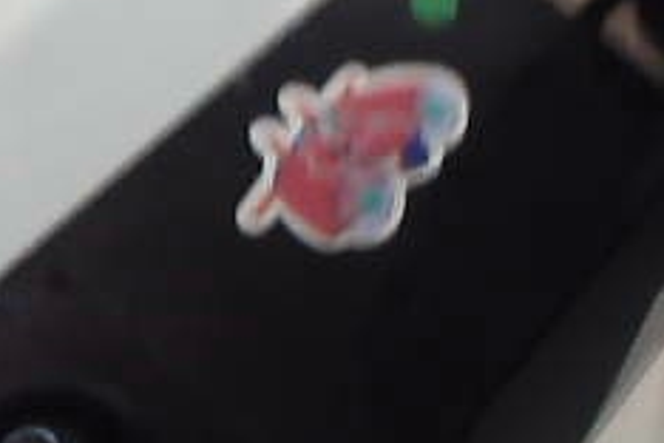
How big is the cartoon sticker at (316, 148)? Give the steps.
Real size: about 3.6 cm
Endpoints: (250, 139), (438, 166)
Apparent size = sqrt((438 - 250)^2 + (166 - 139)^2) = 190 px
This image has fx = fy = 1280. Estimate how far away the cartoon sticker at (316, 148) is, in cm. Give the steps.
Distance from the camera = focal length * real size / apparent size = 1280 * 3.6 / 190 = 24.3 cm
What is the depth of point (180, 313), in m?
0.224
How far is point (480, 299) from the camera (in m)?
0.237
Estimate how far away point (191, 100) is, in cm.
27.5
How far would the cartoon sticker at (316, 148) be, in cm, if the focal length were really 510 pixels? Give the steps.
Distance from the camera = focal length * real size / apparent size = 510 * 3.6 / 190 = 9.7 cm
